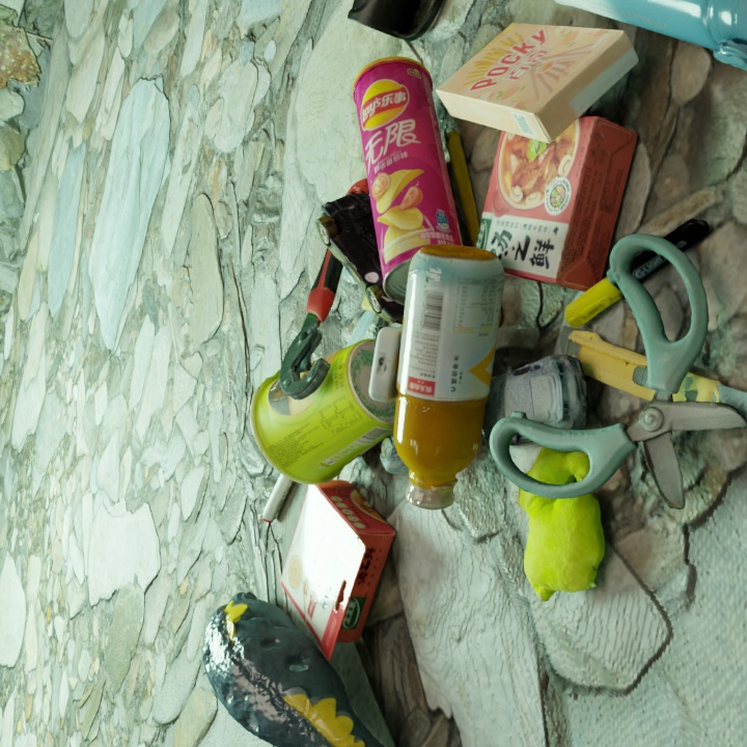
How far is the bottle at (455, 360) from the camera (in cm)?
68.4
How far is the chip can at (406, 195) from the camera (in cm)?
78.8
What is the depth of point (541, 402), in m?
0.65
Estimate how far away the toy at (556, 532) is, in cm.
63.9
